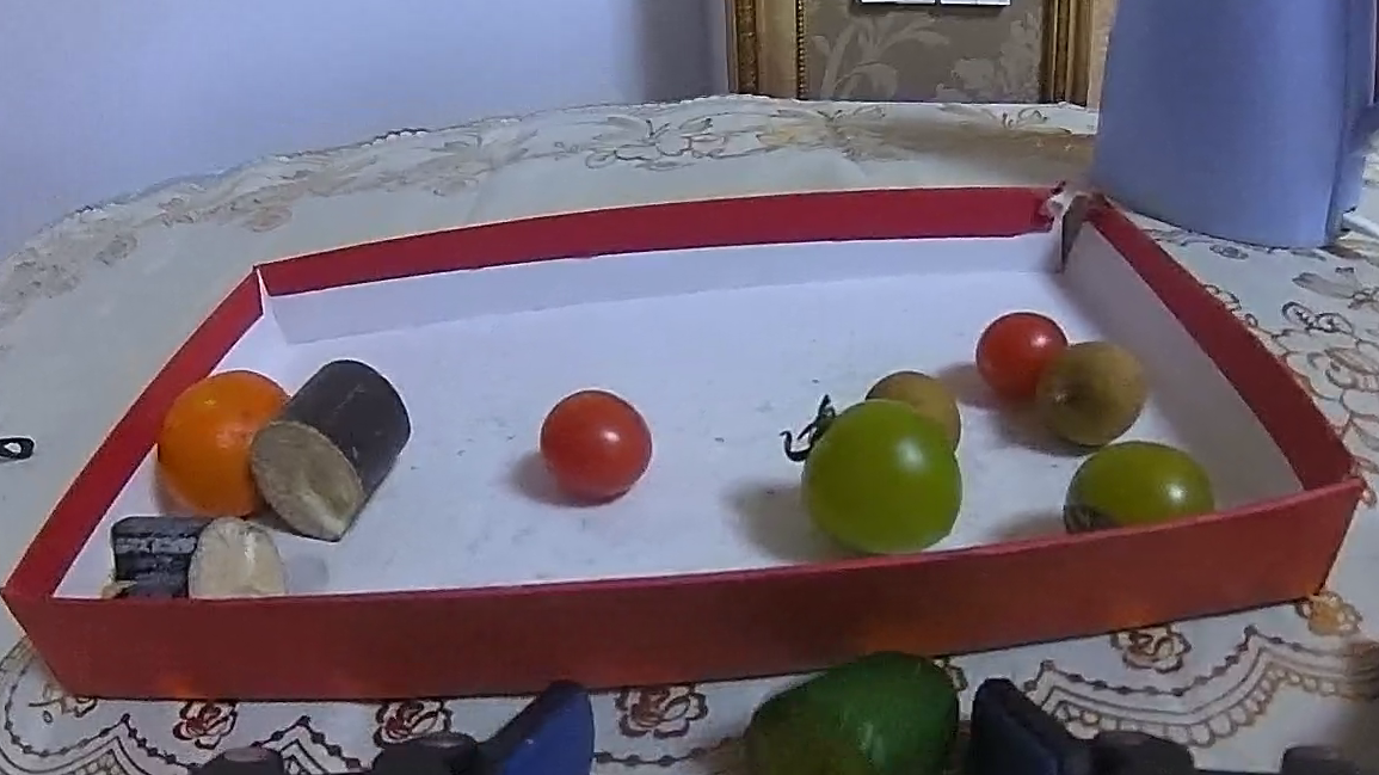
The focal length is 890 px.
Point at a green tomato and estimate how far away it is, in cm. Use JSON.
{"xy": [878, 473], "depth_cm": 18.6}
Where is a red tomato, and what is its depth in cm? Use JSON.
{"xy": [592, 441], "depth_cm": 20.8}
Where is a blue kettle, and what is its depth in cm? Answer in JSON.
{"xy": [1242, 117], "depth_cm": 35.3}
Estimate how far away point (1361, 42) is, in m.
0.325
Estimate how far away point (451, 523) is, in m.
0.212
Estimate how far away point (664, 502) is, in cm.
21.9
